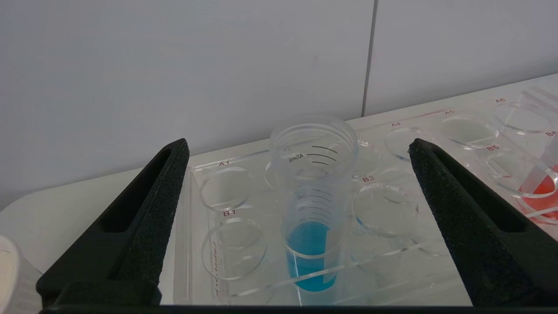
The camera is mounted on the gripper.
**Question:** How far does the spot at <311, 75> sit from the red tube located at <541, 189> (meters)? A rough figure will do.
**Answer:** 0.18 m.

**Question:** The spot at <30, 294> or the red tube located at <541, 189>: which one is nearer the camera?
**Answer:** The spot at <30, 294>.

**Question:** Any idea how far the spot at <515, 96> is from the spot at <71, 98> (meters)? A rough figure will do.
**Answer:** 0.45 m.

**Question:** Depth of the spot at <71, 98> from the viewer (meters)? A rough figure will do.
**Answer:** 0.22 m.

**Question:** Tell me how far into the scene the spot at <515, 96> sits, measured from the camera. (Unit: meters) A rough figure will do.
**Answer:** 0.32 m.

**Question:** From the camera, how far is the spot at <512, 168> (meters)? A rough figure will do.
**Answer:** 0.18 m.

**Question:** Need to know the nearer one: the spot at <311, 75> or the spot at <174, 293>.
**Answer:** The spot at <174, 293>.

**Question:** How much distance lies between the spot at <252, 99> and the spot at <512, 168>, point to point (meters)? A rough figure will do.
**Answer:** 0.20 m.

